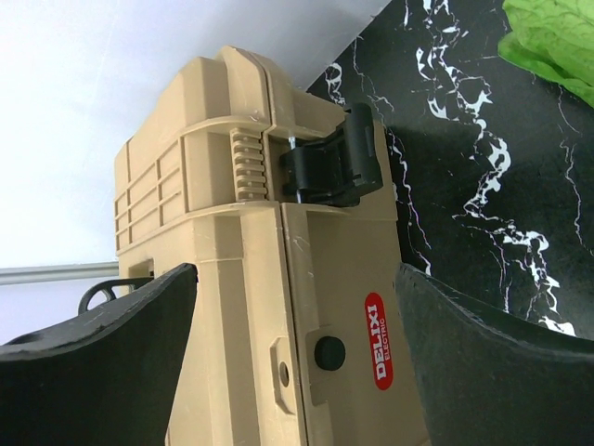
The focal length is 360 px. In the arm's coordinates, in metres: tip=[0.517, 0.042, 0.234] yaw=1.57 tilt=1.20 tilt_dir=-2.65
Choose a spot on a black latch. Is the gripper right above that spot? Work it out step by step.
Black latch: pixel (334, 167)
Spot straight below the gripper: (513, 266)
Error right in the image ≈ -0.062 m
Error up in the image ≈ 0.070 m
Image right, in the arm's axes = (cos(yaw), sin(yaw)) = (cos(1.57), sin(1.57)) = (0.001, 1.000)
Image up, in the arm's axes = (-sin(yaw), cos(yaw)) = (-1.000, 0.001)
Move = error right · image right + error up · image up = -0.062 · (0.001, 1.000) + 0.070 · (-1.000, 0.001) = (-0.070, -0.062) m
Goal = tip + move = (0.517, 0.042) + (-0.070, -0.062) = (0.447, -0.020) m
Distance to move = √((-0.070)² + (-0.062)²) = 0.094 m
Lined up (within 0.02 m)? 0.094 ≥ 0.02, so no
